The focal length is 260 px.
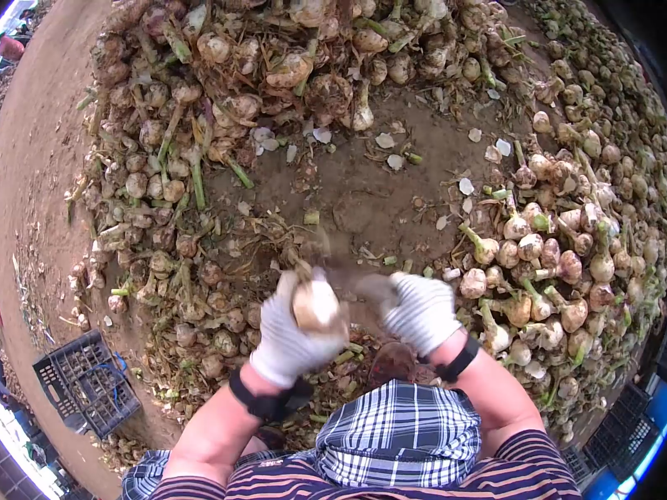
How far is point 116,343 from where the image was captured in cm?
52.5

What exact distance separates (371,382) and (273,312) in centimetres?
29.6

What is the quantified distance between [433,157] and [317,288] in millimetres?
324

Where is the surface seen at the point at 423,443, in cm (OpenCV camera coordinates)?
(6.9, 14.0, 14.1)

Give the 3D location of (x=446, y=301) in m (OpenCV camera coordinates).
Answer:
(0.152, 0.067, 0.316)

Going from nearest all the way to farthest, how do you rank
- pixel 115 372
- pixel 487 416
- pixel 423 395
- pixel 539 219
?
pixel 423 395, pixel 487 416, pixel 539 219, pixel 115 372

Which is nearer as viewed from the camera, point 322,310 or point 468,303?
point 322,310

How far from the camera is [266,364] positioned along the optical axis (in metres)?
0.248

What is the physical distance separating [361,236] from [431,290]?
173mm

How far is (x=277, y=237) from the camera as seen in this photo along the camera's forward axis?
42.3 cm

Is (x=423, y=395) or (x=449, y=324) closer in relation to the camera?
(x=423, y=395)

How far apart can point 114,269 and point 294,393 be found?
24.20 inches

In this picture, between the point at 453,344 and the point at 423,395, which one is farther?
the point at 453,344

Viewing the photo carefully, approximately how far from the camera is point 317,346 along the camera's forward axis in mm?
235

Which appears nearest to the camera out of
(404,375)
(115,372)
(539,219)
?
(539,219)

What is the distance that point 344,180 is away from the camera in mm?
425

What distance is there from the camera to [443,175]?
0.422 meters

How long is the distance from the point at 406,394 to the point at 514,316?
1.019 ft

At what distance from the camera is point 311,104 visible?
32.5 centimetres

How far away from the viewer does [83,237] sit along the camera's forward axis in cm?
49.7

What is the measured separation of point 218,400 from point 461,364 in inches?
11.42

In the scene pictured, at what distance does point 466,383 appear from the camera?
0.839 feet

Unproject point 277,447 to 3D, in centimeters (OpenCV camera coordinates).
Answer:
(-11.9, 45.3, 45.2)
